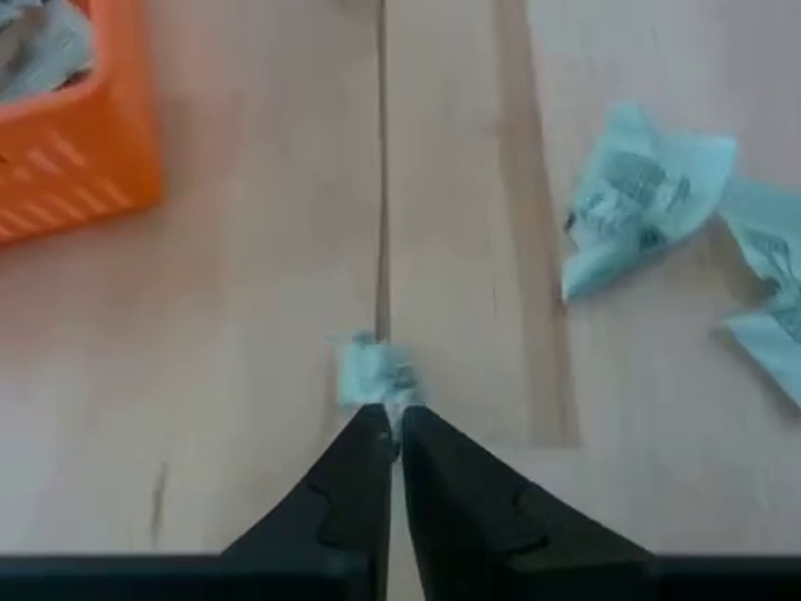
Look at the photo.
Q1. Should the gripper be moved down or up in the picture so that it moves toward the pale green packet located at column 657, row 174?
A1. Up.

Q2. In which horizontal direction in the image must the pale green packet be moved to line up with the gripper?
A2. Left.

